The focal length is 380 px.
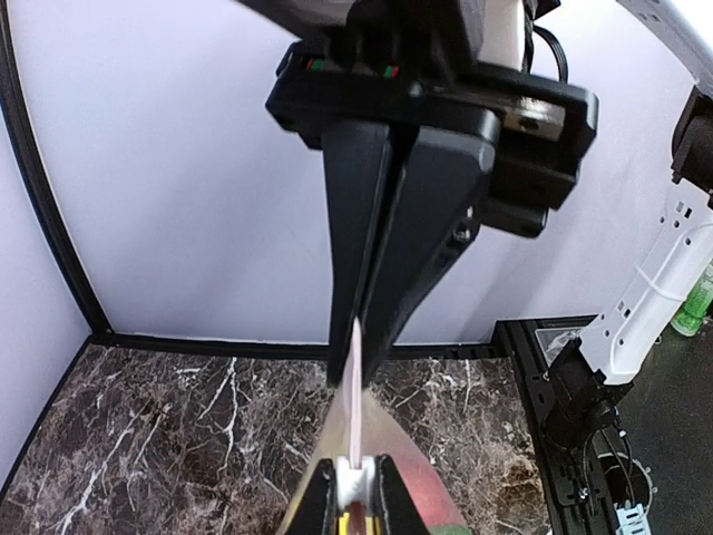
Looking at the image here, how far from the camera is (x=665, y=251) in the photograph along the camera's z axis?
24.0cm

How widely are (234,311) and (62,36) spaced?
0.51 m

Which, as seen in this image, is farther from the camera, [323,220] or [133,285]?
[133,285]

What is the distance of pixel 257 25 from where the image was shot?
362 millimetres

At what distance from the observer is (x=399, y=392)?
48.6cm

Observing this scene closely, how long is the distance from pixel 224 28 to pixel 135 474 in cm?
54.7

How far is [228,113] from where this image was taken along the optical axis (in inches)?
16.68

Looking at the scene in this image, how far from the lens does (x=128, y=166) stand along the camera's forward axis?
1.521 feet

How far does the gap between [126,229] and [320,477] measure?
56.6cm

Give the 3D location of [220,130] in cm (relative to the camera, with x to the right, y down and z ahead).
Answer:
(-15.8, -17.1, 43.7)

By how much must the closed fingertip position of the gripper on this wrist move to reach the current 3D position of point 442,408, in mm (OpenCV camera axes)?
(121, 125, 368)

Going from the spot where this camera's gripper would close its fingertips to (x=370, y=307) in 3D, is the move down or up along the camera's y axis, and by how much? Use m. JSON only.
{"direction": "up", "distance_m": 0.043}

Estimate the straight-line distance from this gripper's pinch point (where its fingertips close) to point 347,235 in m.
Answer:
0.06

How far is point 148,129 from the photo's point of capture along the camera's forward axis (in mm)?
435

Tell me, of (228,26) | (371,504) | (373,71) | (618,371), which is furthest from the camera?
(228,26)

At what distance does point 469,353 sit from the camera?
55.9 cm

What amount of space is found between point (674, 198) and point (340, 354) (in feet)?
1.02

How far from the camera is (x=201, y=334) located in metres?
0.64

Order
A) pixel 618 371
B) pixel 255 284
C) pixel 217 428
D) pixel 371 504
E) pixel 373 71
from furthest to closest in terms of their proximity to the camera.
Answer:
pixel 255 284 > pixel 217 428 > pixel 618 371 > pixel 373 71 > pixel 371 504

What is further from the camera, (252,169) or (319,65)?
(252,169)

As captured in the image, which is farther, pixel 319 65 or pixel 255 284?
pixel 255 284

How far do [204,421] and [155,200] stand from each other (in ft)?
1.03

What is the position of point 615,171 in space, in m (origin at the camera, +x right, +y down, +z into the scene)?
(0.373, -0.136, 0.429)

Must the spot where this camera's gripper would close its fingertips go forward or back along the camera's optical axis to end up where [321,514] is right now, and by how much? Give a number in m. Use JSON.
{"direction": "back", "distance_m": 0.027}

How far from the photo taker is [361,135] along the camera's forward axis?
99 millimetres

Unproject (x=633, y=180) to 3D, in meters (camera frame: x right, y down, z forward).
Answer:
(0.411, -0.127, 0.432)

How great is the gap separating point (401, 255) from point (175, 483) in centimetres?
44.0
